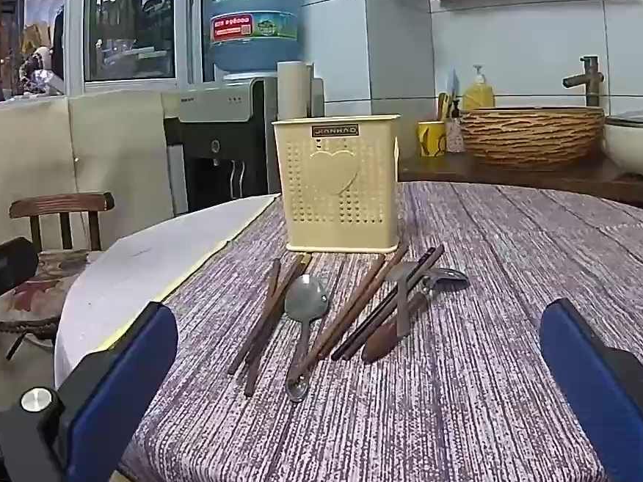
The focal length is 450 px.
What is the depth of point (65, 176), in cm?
96.1
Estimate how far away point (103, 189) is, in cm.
105.2
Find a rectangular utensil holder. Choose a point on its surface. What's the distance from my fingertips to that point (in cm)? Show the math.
Where the fingertips would meet: at (361, 300), depth ≈ 12.9 cm
Rectangular utensil holder: at (338, 166), depth ≈ 50.0 cm
Ahead = object depth - fingertip depth = 50.0 - 12.9 = 37.1 cm
Right of the fingertips ≈ -2.3 cm
Down from the fingertips ≈ -4.7 cm
Total distance = sqrt(ahead^2 + right^2 + down^2) = sqrt(37.1^2 + (-2.3)^2 + (-4.7)^2) = 37.5 cm
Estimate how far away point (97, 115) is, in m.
1.034
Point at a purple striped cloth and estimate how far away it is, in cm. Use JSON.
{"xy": [431, 477], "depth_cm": 17.6}
